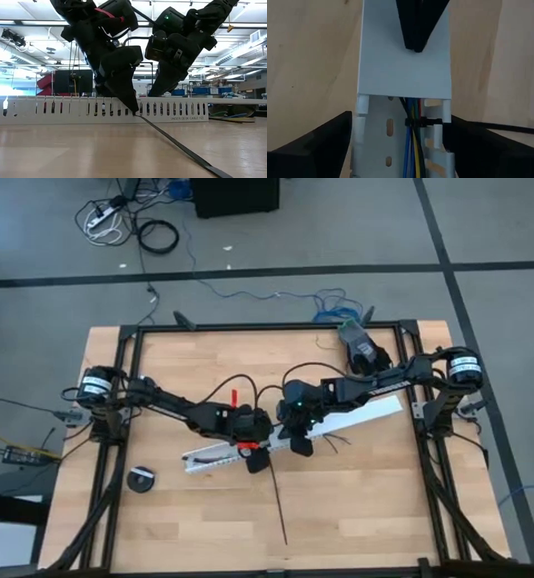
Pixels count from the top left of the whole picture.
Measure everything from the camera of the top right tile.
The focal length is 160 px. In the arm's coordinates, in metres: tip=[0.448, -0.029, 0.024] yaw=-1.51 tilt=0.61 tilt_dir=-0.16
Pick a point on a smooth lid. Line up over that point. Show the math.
Smooth lid: pixel (391, 64)
Going straight down, the gripper lands at: (396, 118)
Error right in the image ≈ -0.011 m
Error up in the image ≈ 0.024 m
Image right, in the arm's axes = (cos(yaw), sin(yaw)) = (cos(-1.51), sin(-1.51)) = (0.061, -0.998)
Image up, in the arm's axes = (-sin(yaw), cos(yaw)) = (0.998, 0.061)
Move = error right × image right + error up × image up = -0.011 × (0.061, -0.998) + 0.024 × (0.998, 0.061) = (0.023, 0.012) m
New position = tip + move = (0.448, -0.029) + (0.023, 0.012) = (0.471, -0.017) m
Length of the move = √(0.023² + 0.012²) = 0.026 m
Lined up before the move (within 0.02 m)? 0.026 ≥ 0.02, so no
